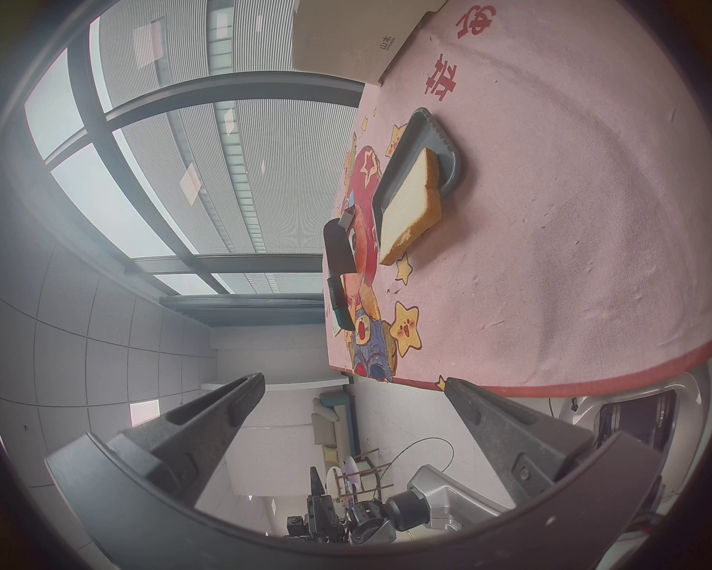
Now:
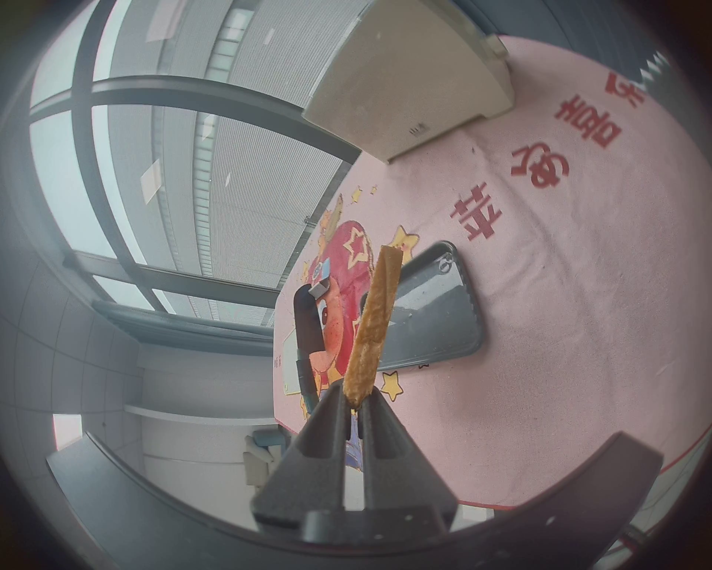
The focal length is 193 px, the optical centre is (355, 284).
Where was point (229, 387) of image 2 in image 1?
[295, 355]
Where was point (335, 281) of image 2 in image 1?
[358, 206]
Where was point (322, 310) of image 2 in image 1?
[351, 237]
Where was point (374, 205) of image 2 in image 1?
[377, 123]
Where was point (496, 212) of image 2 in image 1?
[453, 67]
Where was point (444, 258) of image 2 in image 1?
[425, 126]
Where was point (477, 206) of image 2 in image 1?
[441, 74]
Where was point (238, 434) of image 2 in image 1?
[306, 397]
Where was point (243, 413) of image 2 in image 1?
[309, 377]
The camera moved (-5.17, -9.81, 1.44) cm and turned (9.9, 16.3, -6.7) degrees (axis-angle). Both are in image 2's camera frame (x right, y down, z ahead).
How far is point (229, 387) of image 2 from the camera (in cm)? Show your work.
In image 1: (295, 355)
Lens distortion: too large to triangulate
Depth by eye ~ 292.6 cm
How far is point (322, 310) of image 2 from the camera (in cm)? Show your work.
In image 1: (351, 237)
Lens distortion: small
With the camera's turn undone = (351, 237) rotated by (-9.9, -16.3, 6.7) degrees = (299, 267)
Parallax in y = 267 - 310 = -43 px
Pixels from centre = 267 - 284 = -17 px
Depth = (focal length * move down - pixels from centre * move ahead) / parallax = (193 * (-9.81) - (-17) * 1.44) / (-43) = (-1893.33 - (-24.48)) / (-43) = -1868.85 / (-43) = 43.5 cm
